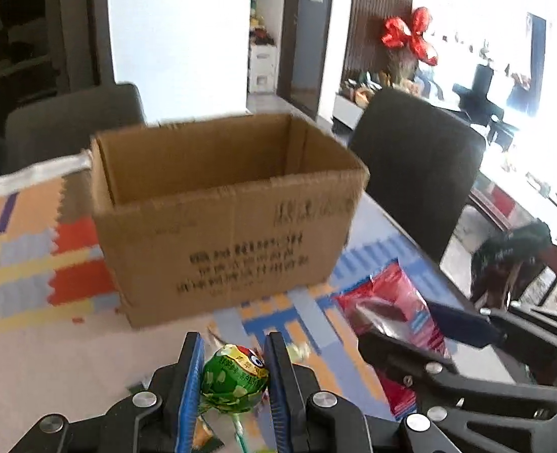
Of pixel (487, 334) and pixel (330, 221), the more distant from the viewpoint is pixel (330, 221).
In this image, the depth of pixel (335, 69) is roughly 2445mm.
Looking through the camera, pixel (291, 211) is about 257mm away.
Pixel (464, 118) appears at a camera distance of 2951mm.
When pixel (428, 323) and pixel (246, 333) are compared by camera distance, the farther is pixel (246, 333).
